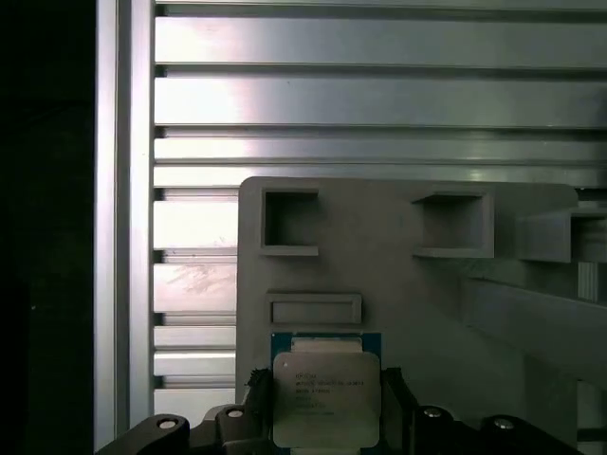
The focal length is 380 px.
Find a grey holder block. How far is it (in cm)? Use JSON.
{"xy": [565, 236], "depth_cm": 20.0}
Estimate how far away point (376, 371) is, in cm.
14.9
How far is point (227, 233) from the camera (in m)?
0.24
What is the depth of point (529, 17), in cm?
24.6
